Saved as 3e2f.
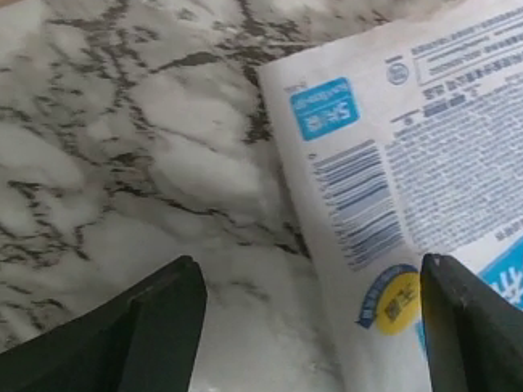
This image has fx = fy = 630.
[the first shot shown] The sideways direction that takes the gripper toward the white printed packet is right.
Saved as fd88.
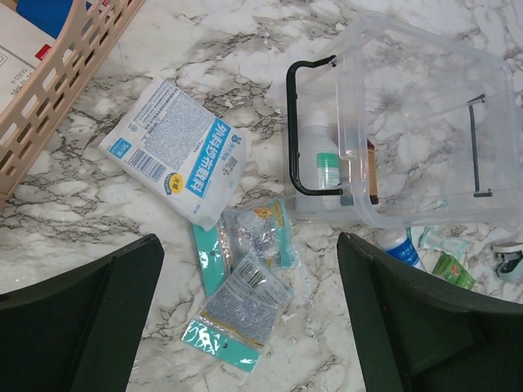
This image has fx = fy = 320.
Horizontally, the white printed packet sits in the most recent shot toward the left.
